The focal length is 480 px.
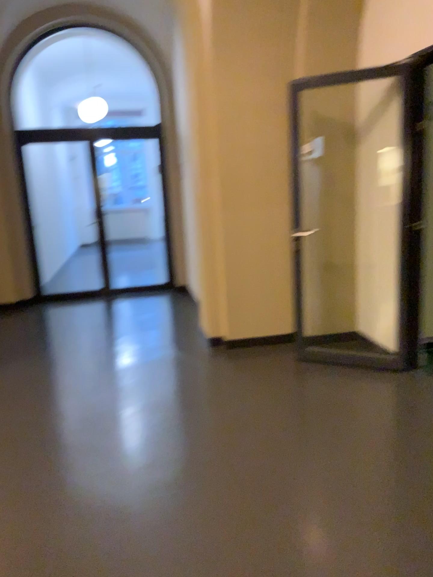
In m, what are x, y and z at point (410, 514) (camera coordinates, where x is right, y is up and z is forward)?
(0.84, -1.00, 2.08)

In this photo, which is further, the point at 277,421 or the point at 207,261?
the point at 207,261

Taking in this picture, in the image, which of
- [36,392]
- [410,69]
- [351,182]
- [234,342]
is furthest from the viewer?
[234,342]

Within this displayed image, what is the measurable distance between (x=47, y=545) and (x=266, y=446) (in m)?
1.19

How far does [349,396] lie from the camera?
321cm

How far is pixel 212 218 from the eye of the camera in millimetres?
4164

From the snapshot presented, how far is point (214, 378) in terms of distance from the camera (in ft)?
11.9

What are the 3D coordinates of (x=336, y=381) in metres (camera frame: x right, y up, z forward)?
(0.87, -0.71, 3.48)

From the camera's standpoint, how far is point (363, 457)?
2.50 m

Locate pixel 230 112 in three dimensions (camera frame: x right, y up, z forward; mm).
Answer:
(120, 1401, 3994)

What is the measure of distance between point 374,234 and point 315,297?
699 millimetres

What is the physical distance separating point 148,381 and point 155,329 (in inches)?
43.3

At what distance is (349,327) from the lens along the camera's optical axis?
4.19 metres

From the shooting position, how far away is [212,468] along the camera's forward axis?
2.49 m

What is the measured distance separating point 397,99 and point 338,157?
2.04ft

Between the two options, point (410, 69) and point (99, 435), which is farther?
point (410, 69)

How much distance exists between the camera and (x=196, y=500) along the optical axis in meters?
2.25

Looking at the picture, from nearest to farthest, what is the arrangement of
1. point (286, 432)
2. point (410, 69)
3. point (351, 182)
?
point (286, 432)
point (410, 69)
point (351, 182)

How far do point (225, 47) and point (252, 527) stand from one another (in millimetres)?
3431

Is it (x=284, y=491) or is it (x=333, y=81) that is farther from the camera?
(x=333, y=81)

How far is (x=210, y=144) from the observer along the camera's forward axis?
4.05m

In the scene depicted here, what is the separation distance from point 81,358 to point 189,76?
2.50m

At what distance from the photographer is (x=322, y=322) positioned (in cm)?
411
